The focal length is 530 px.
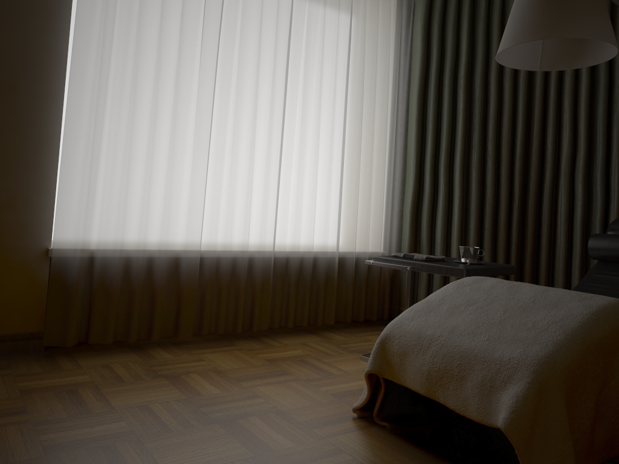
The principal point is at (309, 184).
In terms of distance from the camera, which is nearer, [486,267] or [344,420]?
[344,420]

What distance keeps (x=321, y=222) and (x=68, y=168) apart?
147 centimetres

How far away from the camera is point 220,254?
288 cm

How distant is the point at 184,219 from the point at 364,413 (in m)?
1.37

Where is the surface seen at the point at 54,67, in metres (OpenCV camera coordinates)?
(-1.19, -0.54, 2.49)

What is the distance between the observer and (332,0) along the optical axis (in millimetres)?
3335

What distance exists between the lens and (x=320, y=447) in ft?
5.39

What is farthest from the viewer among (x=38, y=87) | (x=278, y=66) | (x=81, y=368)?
(x=278, y=66)

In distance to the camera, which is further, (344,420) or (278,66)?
(278,66)

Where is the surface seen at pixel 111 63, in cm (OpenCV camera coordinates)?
(-96, -58, 258)

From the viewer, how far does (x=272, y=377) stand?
2.30 m

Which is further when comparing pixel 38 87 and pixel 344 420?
pixel 38 87

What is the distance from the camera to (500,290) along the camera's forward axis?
187 centimetres

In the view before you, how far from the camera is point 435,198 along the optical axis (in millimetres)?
3586

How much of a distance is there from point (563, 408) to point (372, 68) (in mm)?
2527

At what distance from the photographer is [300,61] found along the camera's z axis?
3.17 m

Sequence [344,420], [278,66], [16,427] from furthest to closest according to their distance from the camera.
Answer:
[278,66], [344,420], [16,427]

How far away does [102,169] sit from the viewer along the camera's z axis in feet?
8.39

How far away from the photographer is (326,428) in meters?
1.80

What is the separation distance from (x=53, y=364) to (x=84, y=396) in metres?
0.45

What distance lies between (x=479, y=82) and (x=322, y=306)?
1.77 meters

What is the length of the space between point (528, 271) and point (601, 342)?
79.8 inches

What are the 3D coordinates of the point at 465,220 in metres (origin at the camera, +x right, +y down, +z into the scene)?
(1.03, 0.24, 3.52)
